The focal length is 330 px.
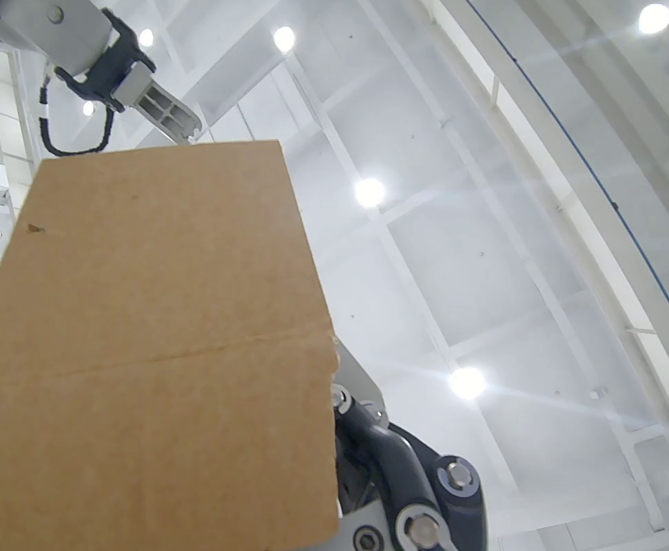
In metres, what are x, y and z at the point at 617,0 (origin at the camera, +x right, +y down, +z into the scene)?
(3.235, -3.151, 3.942)

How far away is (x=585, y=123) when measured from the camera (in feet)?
13.937

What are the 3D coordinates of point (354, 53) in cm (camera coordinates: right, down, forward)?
(29.8, -339.9, 537.3)

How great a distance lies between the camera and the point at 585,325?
4.302 m

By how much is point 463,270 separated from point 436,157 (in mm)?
1661

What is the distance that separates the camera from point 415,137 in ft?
16.837

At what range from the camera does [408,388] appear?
15.798 ft

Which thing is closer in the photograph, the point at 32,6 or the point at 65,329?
the point at 65,329

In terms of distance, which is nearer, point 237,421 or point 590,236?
point 237,421

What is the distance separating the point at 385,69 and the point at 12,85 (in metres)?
7.055

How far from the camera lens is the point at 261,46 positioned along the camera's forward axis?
221.78 inches

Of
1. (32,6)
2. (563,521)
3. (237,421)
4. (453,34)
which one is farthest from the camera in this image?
(453,34)

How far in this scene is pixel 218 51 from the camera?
549.5 centimetres

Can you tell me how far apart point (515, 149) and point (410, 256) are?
1.892 meters

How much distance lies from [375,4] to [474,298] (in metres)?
4.525

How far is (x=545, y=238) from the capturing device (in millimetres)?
4585

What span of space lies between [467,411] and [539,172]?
3.291 meters

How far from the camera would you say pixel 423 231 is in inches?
196.12

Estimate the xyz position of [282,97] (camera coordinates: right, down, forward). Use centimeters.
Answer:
(-88.1, -298.5, 571.6)

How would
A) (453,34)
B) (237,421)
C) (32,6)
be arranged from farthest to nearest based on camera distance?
(453,34) → (32,6) → (237,421)

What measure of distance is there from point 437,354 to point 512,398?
107.9cm

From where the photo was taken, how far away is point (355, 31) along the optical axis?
5.355 meters

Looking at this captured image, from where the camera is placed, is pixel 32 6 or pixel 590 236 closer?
pixel 32 6
